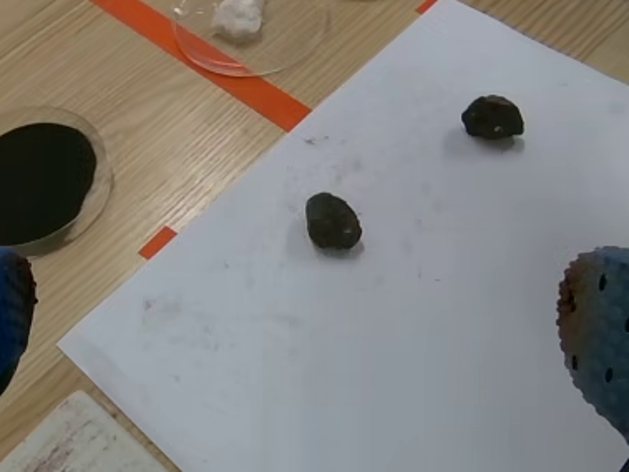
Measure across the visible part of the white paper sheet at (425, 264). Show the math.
Real size ≈ 21.5 cm
Endpoints: (292, 133), (623, 459)
Size in the image = sqrt((623 - 292)^2 + (459 - 133)^2) = 465 px
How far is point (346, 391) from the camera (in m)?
0.28
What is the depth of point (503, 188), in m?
0.32
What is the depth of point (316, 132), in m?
0.35
